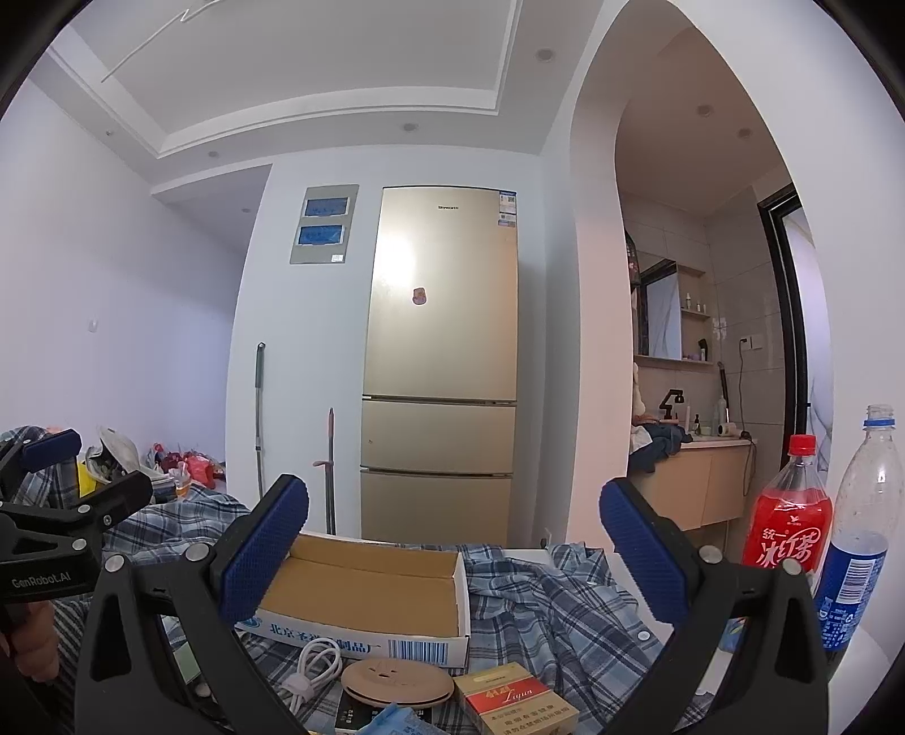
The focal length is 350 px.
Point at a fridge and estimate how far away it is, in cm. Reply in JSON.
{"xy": [438, 401], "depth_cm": 116.5}
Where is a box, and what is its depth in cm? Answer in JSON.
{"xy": [375, 598], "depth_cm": 33.6}
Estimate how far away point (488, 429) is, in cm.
116.1
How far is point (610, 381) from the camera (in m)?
1.256
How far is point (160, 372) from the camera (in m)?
2.294
